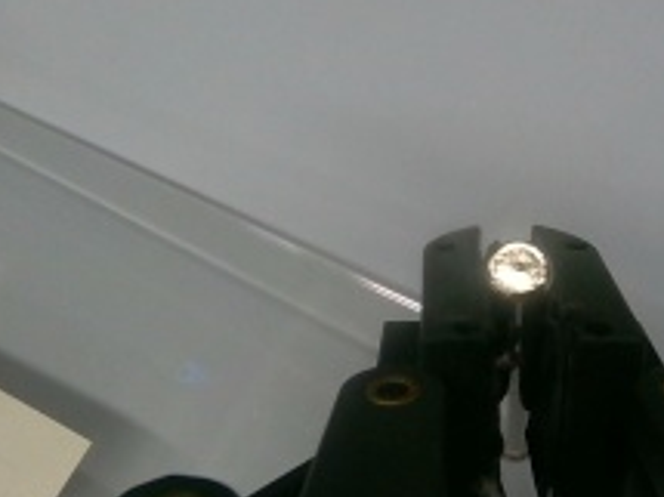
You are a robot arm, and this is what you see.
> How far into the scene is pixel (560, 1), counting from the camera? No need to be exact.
19 cm
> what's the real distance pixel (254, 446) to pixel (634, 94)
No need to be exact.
13 cm
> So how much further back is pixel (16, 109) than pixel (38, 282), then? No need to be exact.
4 cm
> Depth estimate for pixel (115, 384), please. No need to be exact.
16 cm
